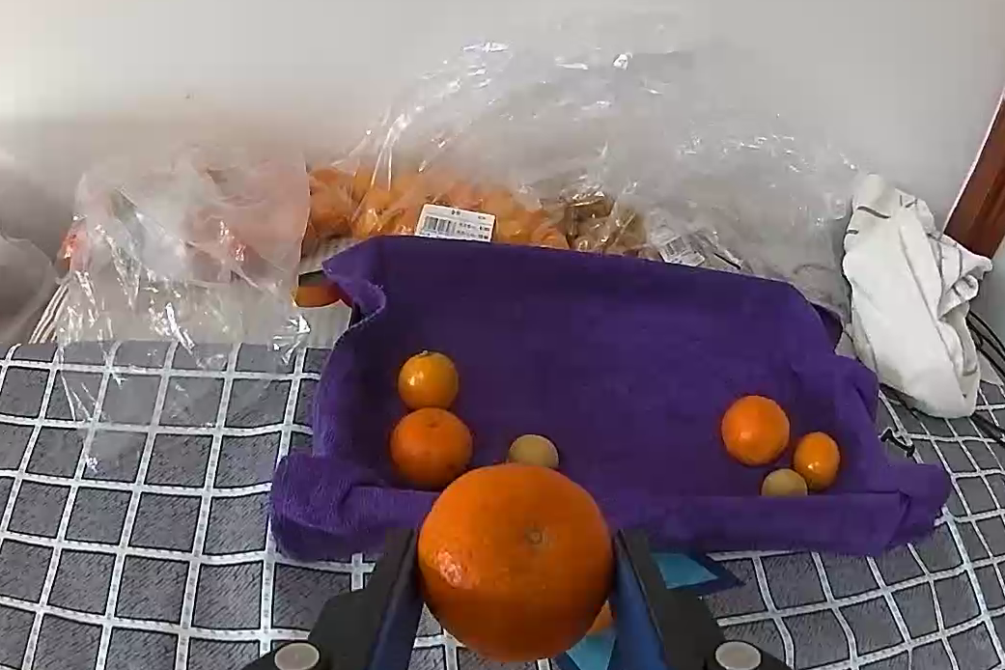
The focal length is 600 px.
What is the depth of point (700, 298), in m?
0.43
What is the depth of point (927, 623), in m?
0.28
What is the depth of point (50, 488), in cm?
25.7
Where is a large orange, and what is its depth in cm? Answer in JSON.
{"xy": [516, 562], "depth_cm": 10.2}
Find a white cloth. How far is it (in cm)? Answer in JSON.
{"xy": [912, 279], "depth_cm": 40.6}
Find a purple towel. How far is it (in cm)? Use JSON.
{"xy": [623, 362], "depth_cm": 38.9}
